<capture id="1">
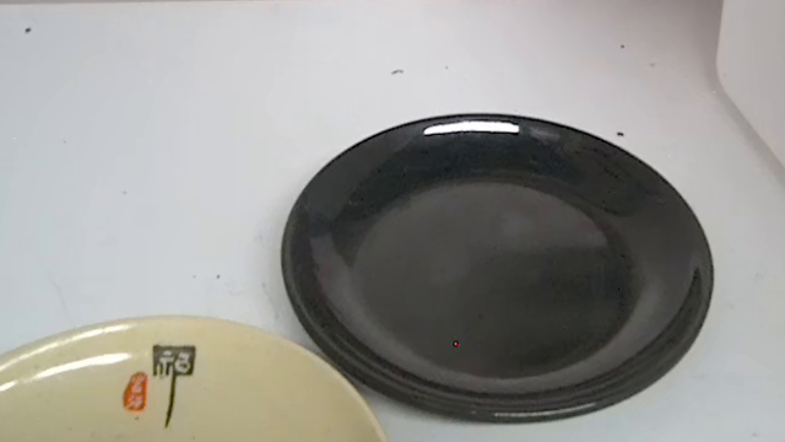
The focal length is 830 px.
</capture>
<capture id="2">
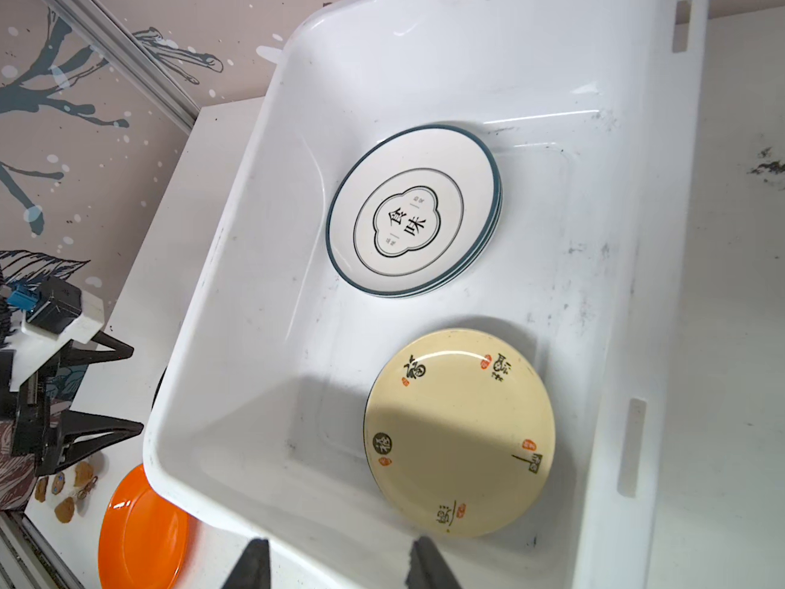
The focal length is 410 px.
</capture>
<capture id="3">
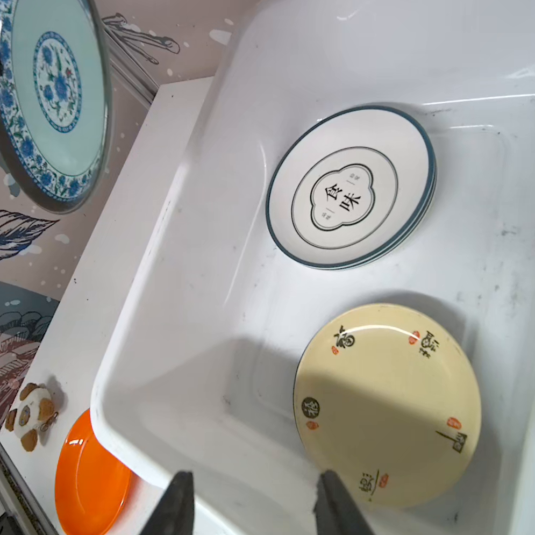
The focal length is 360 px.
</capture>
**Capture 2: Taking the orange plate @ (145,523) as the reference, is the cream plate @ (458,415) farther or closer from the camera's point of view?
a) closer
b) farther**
a)

